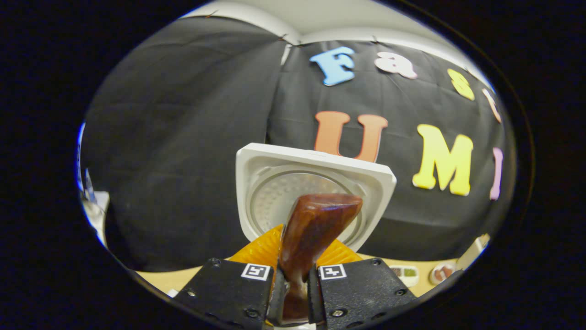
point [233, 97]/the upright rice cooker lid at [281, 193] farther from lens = point [233, 97]
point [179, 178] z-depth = 58.6 cm
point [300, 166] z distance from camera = 16.7 cm
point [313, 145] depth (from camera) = 63.1 cm
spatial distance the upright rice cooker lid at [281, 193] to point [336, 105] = 58.3 cm
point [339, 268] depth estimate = 6.2 cm
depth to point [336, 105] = 59.3 cm
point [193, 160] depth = 63.8 cm
